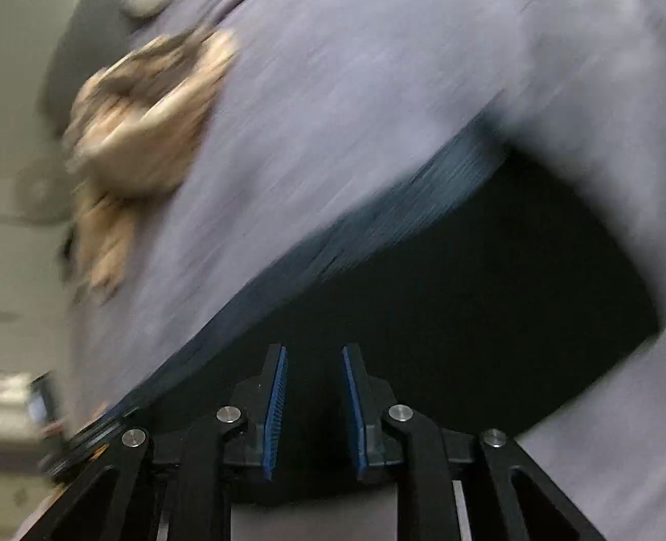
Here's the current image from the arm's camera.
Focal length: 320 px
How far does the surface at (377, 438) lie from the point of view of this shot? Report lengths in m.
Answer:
Around 0.071m
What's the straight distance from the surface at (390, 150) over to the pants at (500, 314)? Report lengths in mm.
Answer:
Around 119mm
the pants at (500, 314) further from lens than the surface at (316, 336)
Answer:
No
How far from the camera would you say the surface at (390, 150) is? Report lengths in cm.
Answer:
Around 19.0cm
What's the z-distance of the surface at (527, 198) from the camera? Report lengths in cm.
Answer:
Around 13.4cm
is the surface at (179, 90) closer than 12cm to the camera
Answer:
No
